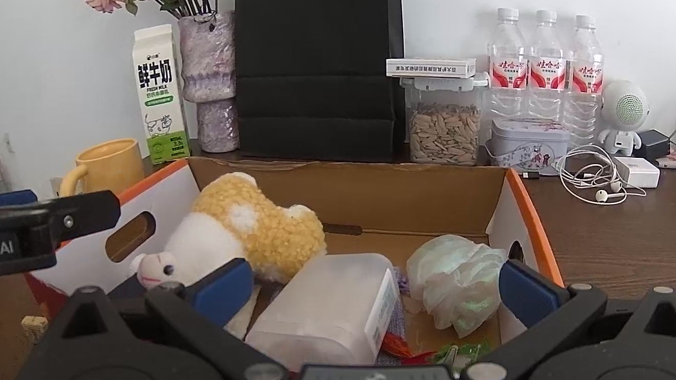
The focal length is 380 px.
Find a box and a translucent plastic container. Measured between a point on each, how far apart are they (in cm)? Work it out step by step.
Box: pixel (153, 56), depth ≈ 52.2 cm
Translucent plastic container: pixel (442, 107), depth ≈ 50.0 cm
Offset across the image ≈ 46.5 cm
Depth offset = 52.2 − 50.0 = 2.2 cm
Straight-line distance = √(offset across the image² + depth offset²) = √(46.5² + 2.2²) = 46.6 cm
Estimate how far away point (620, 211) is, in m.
0.38
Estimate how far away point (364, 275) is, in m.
0.21
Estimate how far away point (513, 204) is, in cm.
27.9
